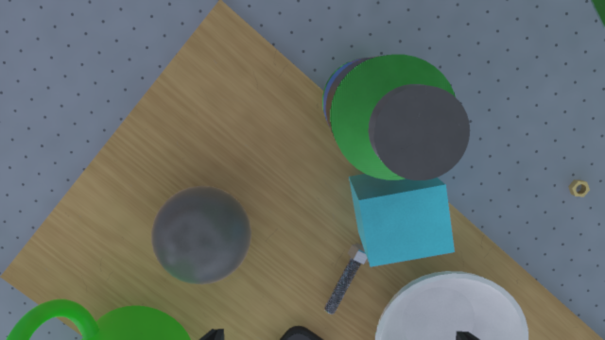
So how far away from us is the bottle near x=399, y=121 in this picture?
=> 148 mm.
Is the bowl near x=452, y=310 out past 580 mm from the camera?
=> No.
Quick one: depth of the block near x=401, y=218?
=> 247 mm.
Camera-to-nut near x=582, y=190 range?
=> 300 mm.
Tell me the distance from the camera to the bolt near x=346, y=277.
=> 303 mm.
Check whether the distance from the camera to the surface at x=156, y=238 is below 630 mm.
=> Yes.
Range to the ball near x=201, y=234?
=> 249 mm.
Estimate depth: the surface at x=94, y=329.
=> 288 mm.
